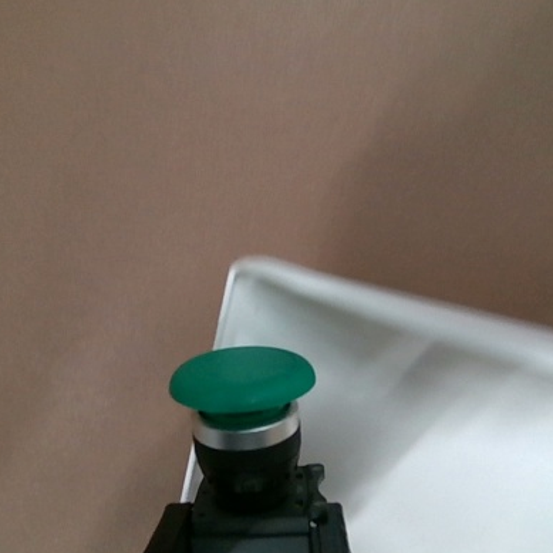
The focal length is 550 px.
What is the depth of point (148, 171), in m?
0.237
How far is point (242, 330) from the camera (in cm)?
25.0
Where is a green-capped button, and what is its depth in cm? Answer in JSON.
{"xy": [243, 387], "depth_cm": 13.6}
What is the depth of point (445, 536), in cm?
27.1
